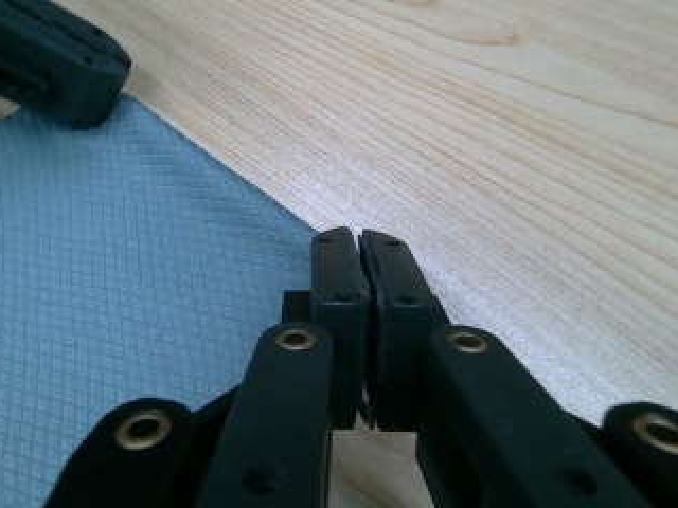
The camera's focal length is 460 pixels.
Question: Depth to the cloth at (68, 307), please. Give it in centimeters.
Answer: 11.5 centimeters

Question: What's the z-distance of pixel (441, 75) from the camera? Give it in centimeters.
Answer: 14.9 centimeters

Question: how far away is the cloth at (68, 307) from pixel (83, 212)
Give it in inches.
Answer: 1.1 inches

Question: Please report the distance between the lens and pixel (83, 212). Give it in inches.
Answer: 5.0 inches

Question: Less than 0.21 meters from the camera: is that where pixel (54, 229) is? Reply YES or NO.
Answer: YES

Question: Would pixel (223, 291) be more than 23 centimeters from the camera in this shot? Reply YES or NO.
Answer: NO

